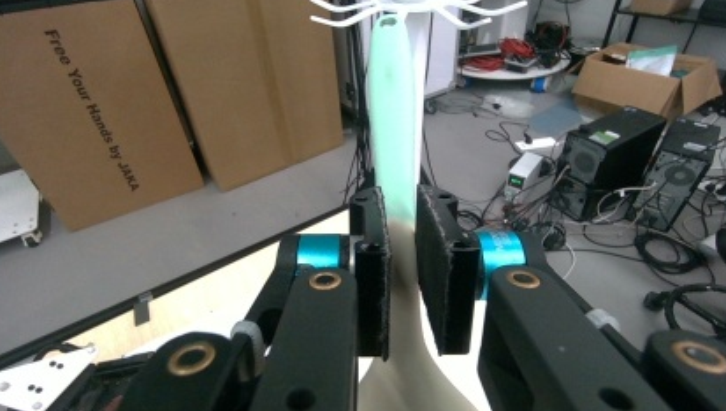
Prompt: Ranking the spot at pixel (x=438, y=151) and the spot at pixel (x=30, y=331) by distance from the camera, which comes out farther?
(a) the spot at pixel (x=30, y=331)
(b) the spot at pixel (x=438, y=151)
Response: (b)

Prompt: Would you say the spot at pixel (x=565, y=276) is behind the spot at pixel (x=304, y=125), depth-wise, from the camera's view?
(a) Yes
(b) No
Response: (b)

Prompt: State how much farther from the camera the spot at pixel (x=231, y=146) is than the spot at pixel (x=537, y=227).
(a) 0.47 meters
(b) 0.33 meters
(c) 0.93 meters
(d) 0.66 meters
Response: (b)

